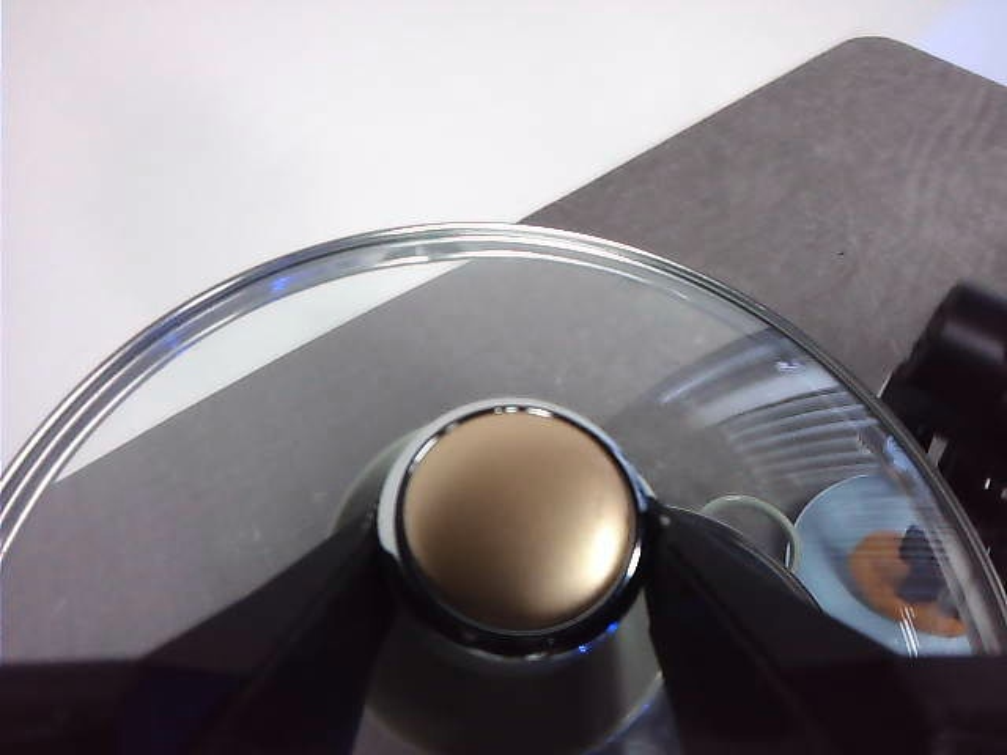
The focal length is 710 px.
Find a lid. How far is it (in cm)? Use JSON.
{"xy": [211, 452], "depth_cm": 74.2}
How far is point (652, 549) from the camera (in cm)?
11.6
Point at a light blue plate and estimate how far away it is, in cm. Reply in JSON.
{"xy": [834, 515], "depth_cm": 51.7}
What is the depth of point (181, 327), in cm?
17.1
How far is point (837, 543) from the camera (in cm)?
50.9
